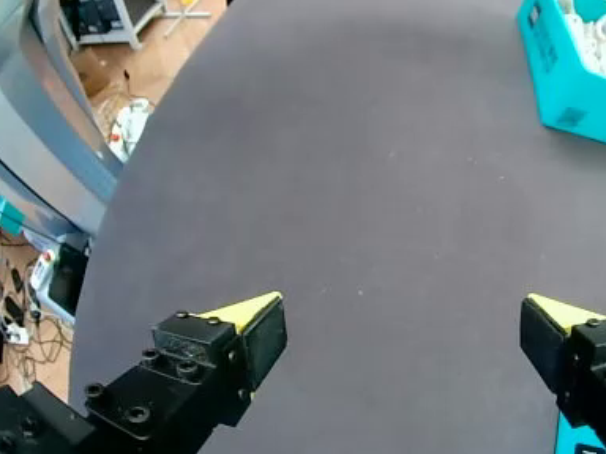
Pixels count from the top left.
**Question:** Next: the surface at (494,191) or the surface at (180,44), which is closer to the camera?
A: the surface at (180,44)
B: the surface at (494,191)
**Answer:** B

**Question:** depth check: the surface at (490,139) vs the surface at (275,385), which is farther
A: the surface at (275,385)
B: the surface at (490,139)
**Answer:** B

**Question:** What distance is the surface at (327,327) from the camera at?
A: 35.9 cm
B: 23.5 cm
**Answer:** A

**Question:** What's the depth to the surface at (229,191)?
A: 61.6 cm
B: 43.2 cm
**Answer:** B

